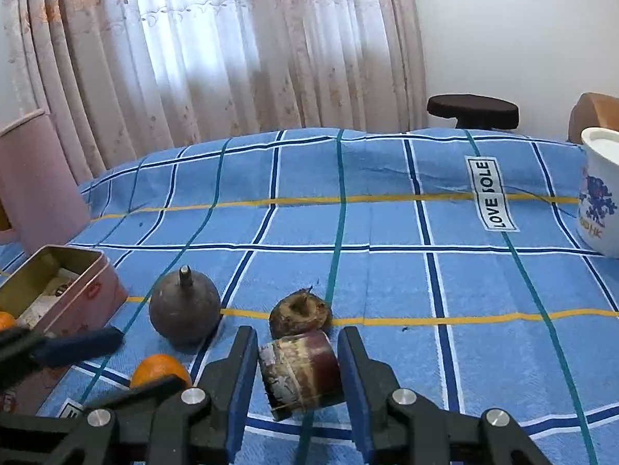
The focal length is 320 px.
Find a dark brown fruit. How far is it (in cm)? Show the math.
Location: (301, 311)
Endpoints: (269, 317), (329, 305)
Size in pixels = sqrt((329 - 269)^2 + (317 - 305)^2) = 61 px
Actual size ≈ 3.7 cm
Depth = focal length * actual size / size in pixels = 320 * 3.7 / 61 = 19.4 cm
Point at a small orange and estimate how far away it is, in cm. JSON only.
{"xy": [151, 367], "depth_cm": 15.3}
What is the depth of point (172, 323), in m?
0.185
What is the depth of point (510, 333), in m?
0.157
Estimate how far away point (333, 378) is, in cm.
11.4
